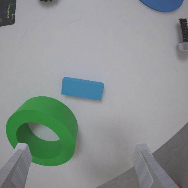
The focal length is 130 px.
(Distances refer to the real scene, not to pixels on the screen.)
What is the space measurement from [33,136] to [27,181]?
0.210m

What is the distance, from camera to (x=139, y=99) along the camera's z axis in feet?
0.693

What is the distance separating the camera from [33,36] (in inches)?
6.75

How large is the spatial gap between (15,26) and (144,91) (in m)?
0.230

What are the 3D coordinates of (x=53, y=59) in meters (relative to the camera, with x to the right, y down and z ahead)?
(-0.060, -0.051, 0.185)

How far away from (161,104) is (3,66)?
0.924 feet

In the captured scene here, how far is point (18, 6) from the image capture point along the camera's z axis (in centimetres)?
15.1

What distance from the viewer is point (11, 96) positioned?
20.5 centimetres

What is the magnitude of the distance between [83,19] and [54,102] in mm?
130

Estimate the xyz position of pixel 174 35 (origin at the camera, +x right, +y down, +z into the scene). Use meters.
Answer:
(0.129, -0.092, 0.173)

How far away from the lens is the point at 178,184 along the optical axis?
1.583m

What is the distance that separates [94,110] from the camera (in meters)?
0.217

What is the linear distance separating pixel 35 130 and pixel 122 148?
0.174 metres

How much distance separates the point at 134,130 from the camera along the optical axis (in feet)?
0.766

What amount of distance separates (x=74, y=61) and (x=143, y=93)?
12.0 centimetres

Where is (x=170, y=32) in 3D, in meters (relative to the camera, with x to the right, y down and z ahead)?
(0.121, -0.095, 0.172)

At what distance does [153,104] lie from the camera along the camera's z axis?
21.5cm

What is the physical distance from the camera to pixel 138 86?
0.203 meters
